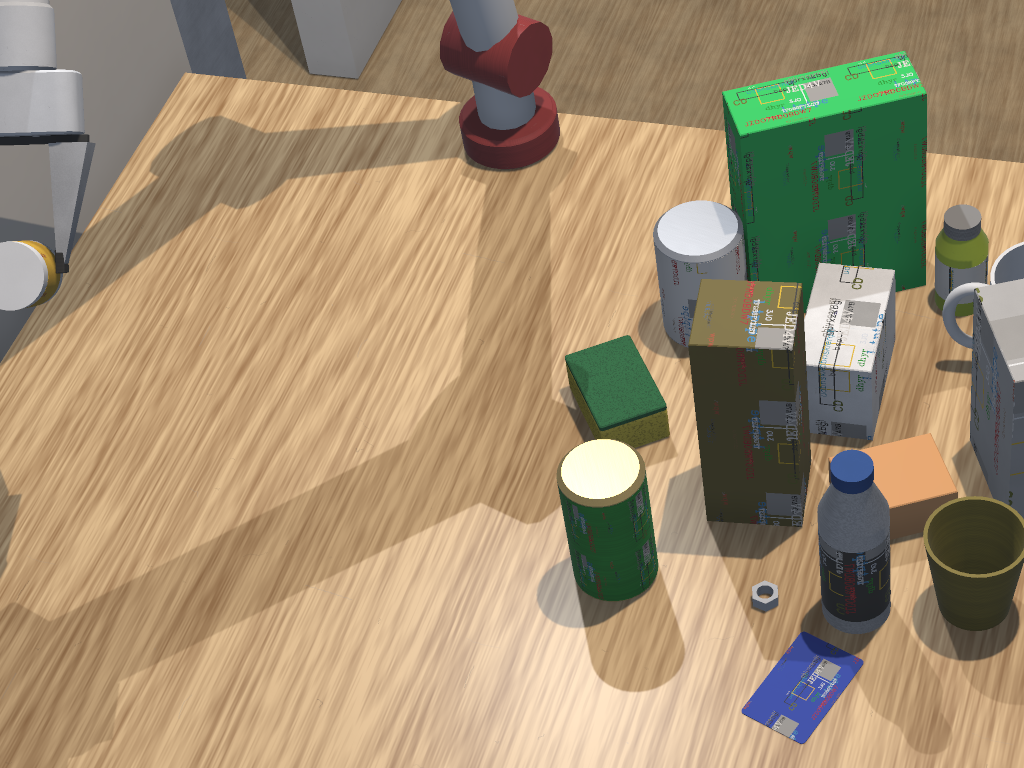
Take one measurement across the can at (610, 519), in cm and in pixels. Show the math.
True size ≈ 6.5 cm
Edge pixels: (565, 527), (651, 513)
Apparent size = √((651 - 565)² + (527 - 513)²) = 87 px
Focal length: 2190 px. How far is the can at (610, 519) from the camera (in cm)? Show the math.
Depth = focal length × true size / apparent size = 2190 × 6.5 / 87 = 163.6 cm
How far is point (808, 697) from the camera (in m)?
1.594
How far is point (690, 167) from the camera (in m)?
2.008
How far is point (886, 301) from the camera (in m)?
1.745
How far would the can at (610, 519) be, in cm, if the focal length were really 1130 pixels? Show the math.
Depth = focal length × true size / apparent size = 1130 × 6.5 / 87 = 84.4 cm
